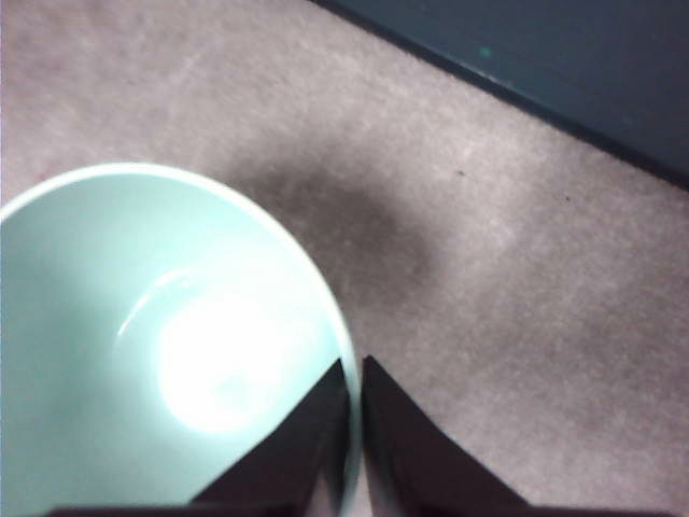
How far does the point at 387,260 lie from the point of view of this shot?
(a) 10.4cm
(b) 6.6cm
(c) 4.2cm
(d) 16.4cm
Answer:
(d)
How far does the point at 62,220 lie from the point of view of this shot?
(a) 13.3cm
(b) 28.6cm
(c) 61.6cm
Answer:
(a)
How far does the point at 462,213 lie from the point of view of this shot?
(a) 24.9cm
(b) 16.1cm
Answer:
(b)
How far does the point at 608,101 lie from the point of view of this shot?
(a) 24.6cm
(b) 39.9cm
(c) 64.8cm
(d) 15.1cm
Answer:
(d)
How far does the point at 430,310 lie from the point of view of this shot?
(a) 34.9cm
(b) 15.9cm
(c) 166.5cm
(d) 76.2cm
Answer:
(b)
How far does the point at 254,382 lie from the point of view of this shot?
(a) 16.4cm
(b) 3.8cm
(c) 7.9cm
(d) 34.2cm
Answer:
(a)
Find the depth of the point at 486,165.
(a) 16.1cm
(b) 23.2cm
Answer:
(a)
